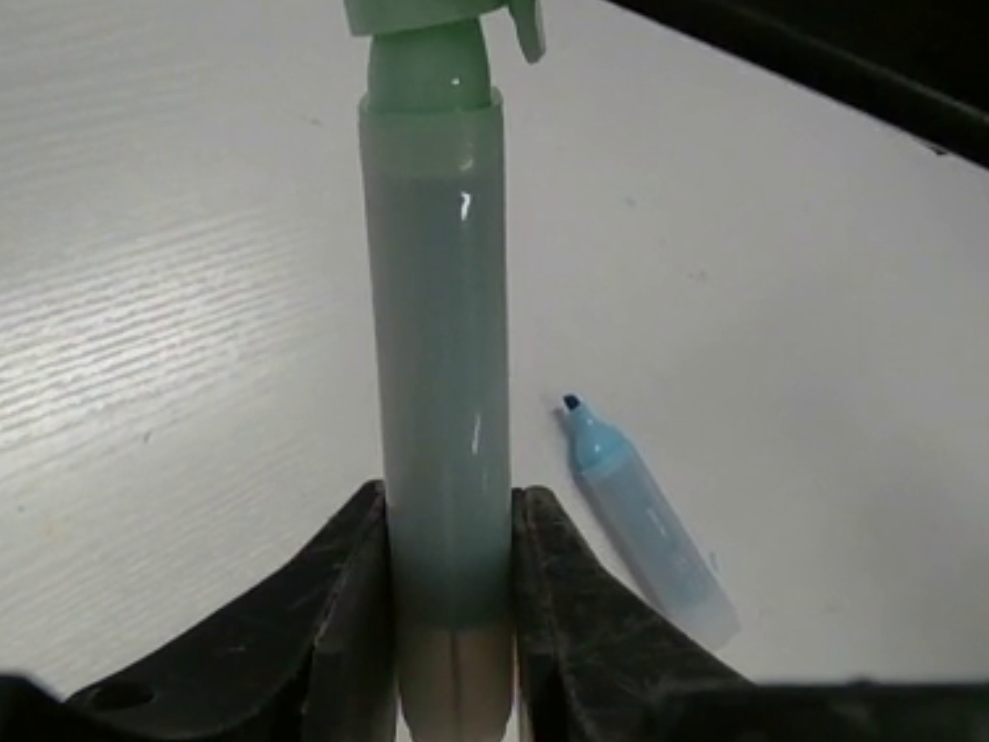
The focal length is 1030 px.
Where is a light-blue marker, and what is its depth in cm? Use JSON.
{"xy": [667, 567], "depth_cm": 35.9}
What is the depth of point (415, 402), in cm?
10.6
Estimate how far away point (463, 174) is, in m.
0.10
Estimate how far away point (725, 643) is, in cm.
36.7
